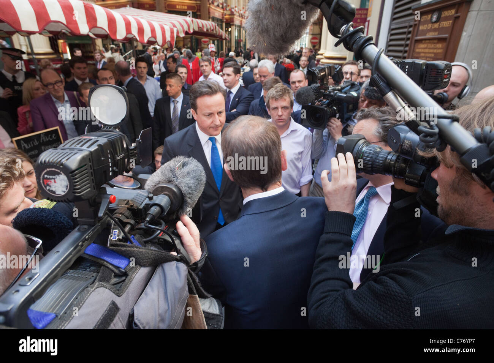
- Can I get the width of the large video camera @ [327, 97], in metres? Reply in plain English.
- The large video camera @ [327, 97] has a width of 0.25 m.
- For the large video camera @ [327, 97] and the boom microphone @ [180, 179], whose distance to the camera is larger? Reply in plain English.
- Of the large video camera @ [327, 97] and the boom microphone @ [180, 179], the camera is farther from the large video camera.
